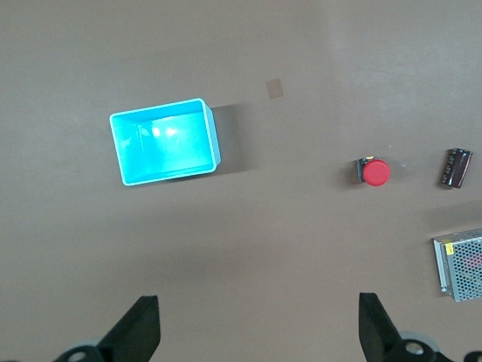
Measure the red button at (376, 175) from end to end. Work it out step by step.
Real size ≈ 3.8 cm
Opposite edges: (376, 159), (376, 185)
Apparent size = 185 - 159 = 26 px
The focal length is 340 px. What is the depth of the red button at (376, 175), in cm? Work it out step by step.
Depth = focal length × real size / apparent size = 340 × 3.8 / 26 = 49.7 cm
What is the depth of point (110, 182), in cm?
57.7
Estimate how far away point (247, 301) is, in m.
0.59
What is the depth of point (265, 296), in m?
0.59
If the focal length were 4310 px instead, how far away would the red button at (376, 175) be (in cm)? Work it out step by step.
Depth = focal length × real size / apparent size = 4310 × 3.8 / 26 = 629.9 cm
